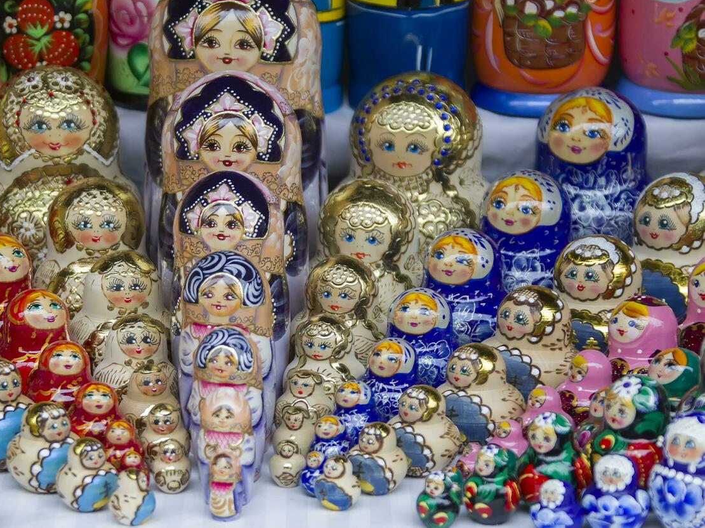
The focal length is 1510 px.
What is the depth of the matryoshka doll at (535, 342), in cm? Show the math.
Edge pixels: (505, 295), (562, 382)
Real size: about 18.4 cm
Size in the image = sqrt((562 - 505)^2 + (382 - 295)^2) = 104 px
Distance from the camera = focal length * real size / size in the image = 1510 * 18.4 / 104 = 267.2 cm
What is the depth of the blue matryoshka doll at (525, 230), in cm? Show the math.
Edge pixels: (523, 169), (523, 286)
Real size: about 22.6 cm
Size in the image = 286 - 169 = 117 px
Distance from the camera = focal length * real size / size in the image = 1510 * 22.6 / 117 = 291.7 cm
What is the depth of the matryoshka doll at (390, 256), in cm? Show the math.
Edge pixels: (382, 181), (382, 332)
Real size: about 28.7 cm
Size in the image = 332 - 181 = 151 px
Distance from the camera = focal length * real size / size in the image = 1510 * 28.7 / 151 = 287.0 cm
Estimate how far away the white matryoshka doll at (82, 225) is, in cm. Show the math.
Edge pixels: (35, 273), (144, 226)
Real size: about 22.8 cm
Size in the image = sqrt((144 - 35)^2 + (273 - 226)^2) = 119 px
Distance from the camera = focal length * real size / size in the image = 1510 * 22.8 / 119 = 289.3 cm
